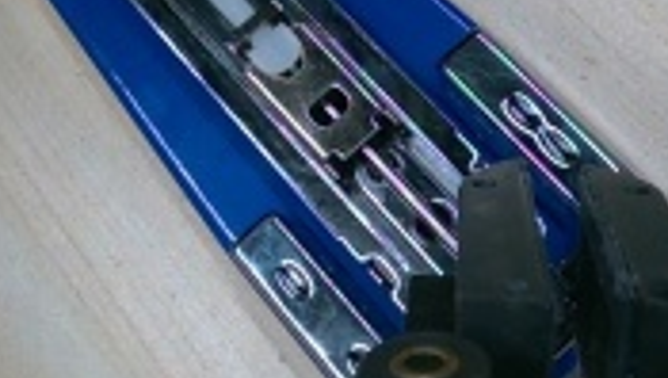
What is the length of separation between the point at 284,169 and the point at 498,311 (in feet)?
0.22

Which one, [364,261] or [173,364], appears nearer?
[364,261]

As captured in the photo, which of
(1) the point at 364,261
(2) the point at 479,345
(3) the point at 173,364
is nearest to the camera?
(2) the point at 479,345

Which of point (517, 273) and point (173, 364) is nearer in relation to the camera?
point (517, 273)

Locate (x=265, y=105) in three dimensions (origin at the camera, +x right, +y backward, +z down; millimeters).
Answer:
(-10, -137, -13)

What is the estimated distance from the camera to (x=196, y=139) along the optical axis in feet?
0.47

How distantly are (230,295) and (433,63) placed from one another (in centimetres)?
5.4

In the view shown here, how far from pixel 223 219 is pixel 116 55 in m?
0.04

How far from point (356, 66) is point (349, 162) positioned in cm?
1.7

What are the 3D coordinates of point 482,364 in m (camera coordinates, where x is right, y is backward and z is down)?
(0.012, -0.067, 0.014)

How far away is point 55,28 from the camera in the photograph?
0.575ft

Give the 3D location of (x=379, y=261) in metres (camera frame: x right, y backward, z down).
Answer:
(0.007, -0.125, 0.011)

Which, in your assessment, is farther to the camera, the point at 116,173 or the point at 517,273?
the point at 116,173

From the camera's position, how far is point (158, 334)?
0.15 metres

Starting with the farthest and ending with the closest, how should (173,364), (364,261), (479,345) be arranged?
(173,364) → (364,261) → (479,345)

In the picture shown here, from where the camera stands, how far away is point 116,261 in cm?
15.8

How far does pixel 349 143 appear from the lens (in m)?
0.13

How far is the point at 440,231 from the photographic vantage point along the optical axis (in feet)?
0.40

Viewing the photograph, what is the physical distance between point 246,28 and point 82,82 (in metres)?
0.05

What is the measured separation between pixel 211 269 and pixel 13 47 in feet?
0.21

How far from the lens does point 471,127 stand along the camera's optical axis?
128 mm

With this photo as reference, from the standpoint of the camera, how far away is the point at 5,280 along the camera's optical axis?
16.4 centimetres

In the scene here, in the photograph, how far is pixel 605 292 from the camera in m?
0.08
